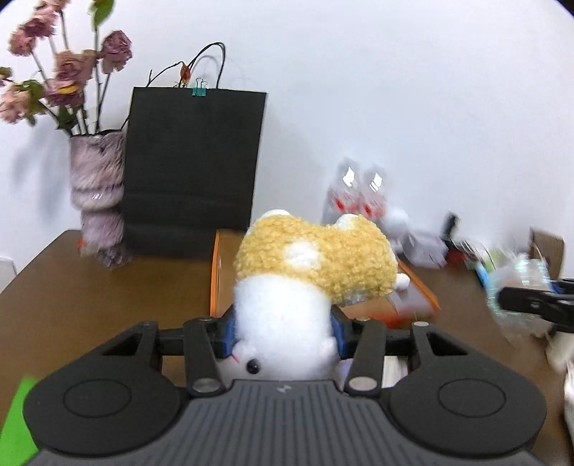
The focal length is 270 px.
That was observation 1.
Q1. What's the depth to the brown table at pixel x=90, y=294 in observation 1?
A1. The depth is 0.340 m.

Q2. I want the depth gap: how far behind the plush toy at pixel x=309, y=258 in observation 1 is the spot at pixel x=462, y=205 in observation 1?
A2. Estimated 0.561 m.

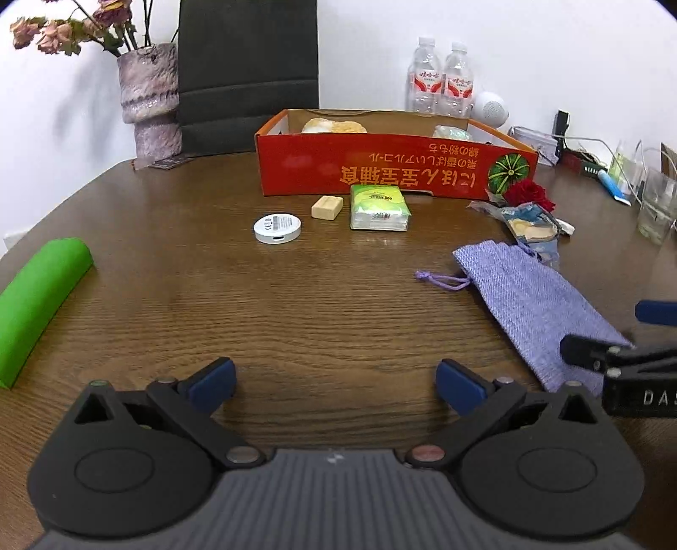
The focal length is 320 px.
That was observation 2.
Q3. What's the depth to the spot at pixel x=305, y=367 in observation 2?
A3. It's about 0.160 m away.

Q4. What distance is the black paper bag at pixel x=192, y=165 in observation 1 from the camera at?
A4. Somewhere near 0.435 m.

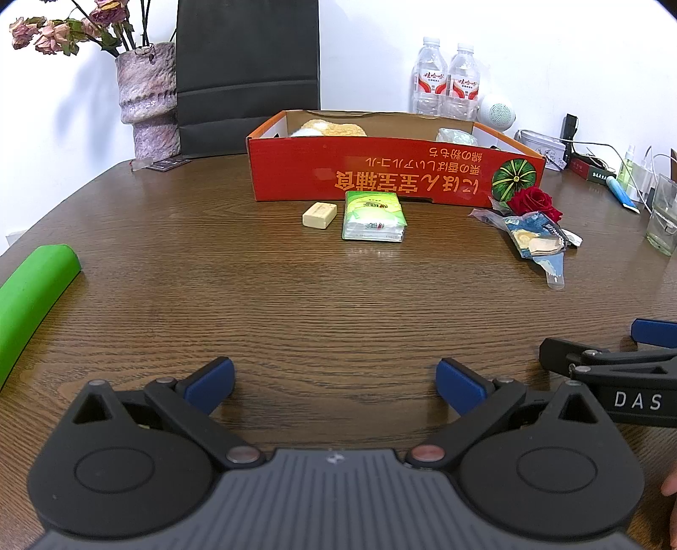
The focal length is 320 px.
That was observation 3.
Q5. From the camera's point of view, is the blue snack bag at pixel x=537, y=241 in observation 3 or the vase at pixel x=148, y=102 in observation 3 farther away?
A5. the vase

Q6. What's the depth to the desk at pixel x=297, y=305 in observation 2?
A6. It's about 0.198 m away.

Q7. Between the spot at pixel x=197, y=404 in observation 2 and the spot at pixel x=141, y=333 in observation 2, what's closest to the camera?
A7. The closer one is the spot at pixel x=197, y=404 in observation 2.

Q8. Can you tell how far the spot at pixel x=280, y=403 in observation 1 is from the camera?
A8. I'd say 0.053 m.

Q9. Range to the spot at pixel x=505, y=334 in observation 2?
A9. 0.176 m.

